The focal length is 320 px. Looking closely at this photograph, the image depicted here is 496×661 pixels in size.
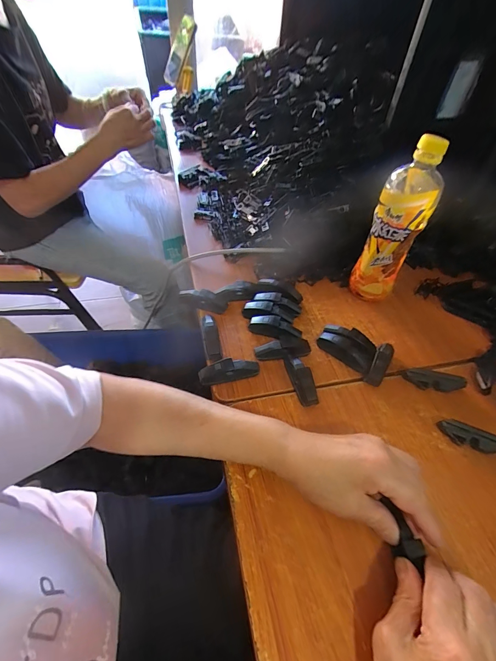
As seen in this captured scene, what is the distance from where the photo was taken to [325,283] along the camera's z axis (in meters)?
0.542

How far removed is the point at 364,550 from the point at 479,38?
802mm

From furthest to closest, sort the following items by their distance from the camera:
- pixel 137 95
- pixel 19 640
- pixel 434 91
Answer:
pixel 137 95, pixel 434 91, pixel 19 640

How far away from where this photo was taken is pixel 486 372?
42.6 centimetres

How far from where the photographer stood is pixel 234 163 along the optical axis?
2.410 ft

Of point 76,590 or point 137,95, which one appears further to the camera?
point 137,95

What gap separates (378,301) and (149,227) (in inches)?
25.66

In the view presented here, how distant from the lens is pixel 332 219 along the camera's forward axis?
22.23 inches

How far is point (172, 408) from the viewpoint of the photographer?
32.2 cm

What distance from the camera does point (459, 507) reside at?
31.9cm

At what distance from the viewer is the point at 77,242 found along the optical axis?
78.3 cm

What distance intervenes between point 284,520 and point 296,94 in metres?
0.841

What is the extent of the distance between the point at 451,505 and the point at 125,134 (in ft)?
2.756

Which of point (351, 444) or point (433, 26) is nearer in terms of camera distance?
point (351, 444)

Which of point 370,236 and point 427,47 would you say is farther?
point 427,47

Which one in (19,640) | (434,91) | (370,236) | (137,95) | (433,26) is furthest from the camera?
(137,95)

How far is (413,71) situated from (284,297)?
45.5cm

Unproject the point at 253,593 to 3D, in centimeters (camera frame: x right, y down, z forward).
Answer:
(0.4, 22.0, 26.5)

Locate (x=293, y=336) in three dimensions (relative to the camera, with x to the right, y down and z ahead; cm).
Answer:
(6.1, 0.9, 43.6)

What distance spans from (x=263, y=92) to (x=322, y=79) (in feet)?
0.594

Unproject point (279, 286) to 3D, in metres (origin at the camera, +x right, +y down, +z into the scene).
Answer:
(0.048, -0.066, 0.492)

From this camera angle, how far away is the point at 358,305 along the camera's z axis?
0.509 m

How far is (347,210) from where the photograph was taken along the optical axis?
1.850 ft
